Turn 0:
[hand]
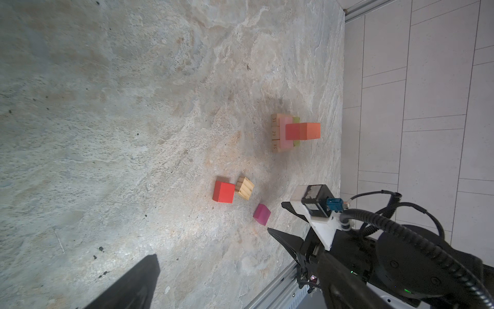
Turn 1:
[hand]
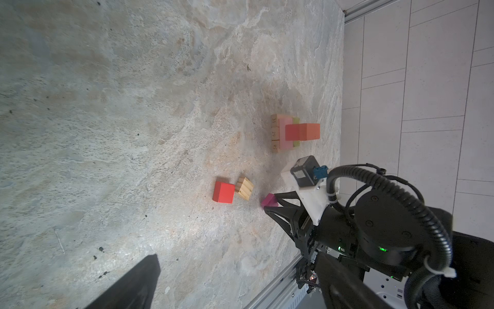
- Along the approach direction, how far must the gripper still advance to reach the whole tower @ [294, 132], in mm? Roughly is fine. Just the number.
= 302
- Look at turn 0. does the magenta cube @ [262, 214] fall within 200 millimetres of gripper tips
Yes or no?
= no
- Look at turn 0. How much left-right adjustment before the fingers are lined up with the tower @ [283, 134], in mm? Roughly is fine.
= right: 105
